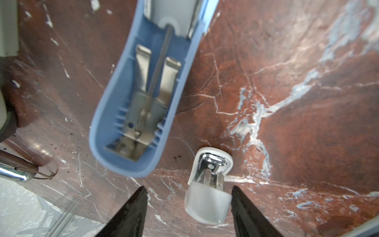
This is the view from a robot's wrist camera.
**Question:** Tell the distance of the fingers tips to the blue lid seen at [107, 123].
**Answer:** about 7.1 centimeters

